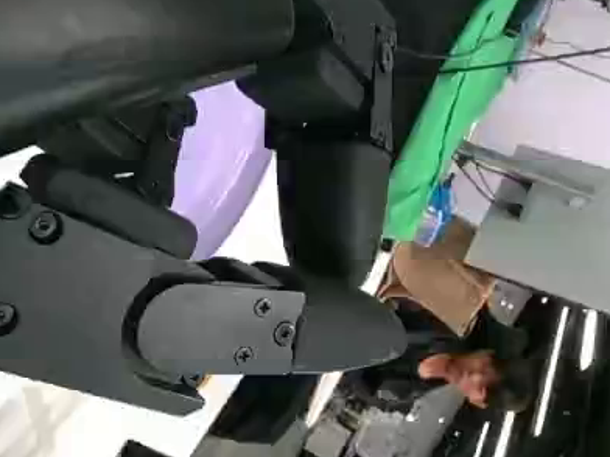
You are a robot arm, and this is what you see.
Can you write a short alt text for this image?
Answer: Black robotic fingers in front of a light purple curved object on a white surface, with a person in the background of a sideways view.
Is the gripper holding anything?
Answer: Nothing that can be seen
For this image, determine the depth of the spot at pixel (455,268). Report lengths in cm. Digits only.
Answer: 131.6
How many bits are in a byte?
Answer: Eight
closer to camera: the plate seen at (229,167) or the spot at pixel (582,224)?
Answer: plate seen at (229,167)
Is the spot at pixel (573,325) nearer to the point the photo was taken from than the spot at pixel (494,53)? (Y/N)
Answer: N
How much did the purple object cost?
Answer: The photo doesn't show its price, so I can't tell.
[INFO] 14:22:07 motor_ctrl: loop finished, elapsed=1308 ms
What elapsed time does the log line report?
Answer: 1308 ms
